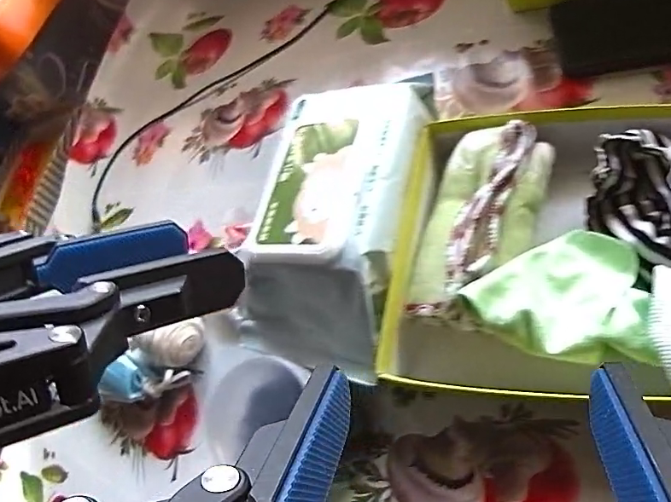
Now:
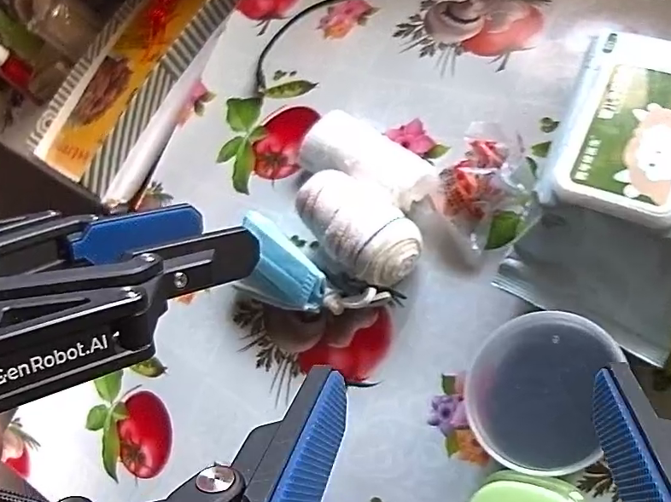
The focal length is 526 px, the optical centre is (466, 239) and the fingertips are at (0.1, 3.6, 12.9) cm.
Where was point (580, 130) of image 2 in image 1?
[266, 197]
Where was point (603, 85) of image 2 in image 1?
[284, 151]
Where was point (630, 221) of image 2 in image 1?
[303, 264]
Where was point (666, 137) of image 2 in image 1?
[327, 180]
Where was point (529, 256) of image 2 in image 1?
[258, 315]
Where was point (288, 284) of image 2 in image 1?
[117, 381]
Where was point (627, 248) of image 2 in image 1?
[316, 287]
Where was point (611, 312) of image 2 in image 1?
[328, 346]
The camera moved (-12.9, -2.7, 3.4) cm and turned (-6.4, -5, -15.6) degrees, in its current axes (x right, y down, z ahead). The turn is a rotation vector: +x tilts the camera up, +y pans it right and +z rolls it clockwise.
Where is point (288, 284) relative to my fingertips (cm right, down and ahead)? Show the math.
Match in image 1: (117, 381)
Lens distortion: too large to triangulate
Estimated depth ~ 29.8 cm
Right of the camera ~ -10.5 cm
Down from the camera ~ 2.7 cm
Offset = (right, down, depth) - fingertips = (-10.5, 2.7, 29.8) - (0.1, 3.6, 12.9) = (-10.6, -0.9, 16.9) cm
Is that point where the fingertips would close? no
